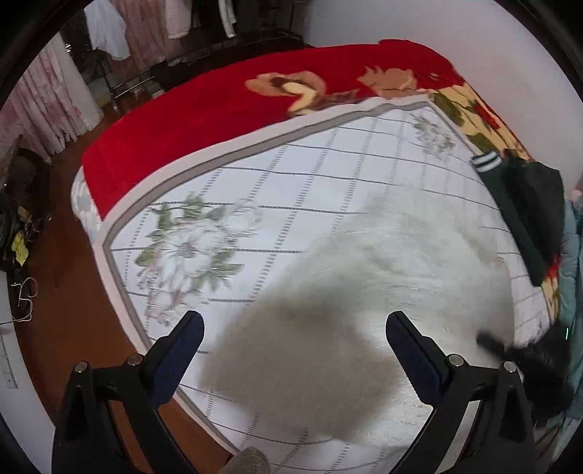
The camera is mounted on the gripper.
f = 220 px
Does the point at (x=415, y=340) lie farther from the camera than the point at (x=312, y=94)? (Y/N) N
How far is the point at (x=336, y=155) from me, looking through this camera? Use metres. 0.304 m
The point at (x=112, y=166) is how far from the camera? Use metres. 0.261 m
camera to the point at (x=253, y=255) distance pls
Use metres. 0.246 m
What's the depth of the point at (x=119, y=293) in this frame? Use metres. 0.205 m
What is the depth value of the point at (x=344, y=213)? Use metres. 0.275 m
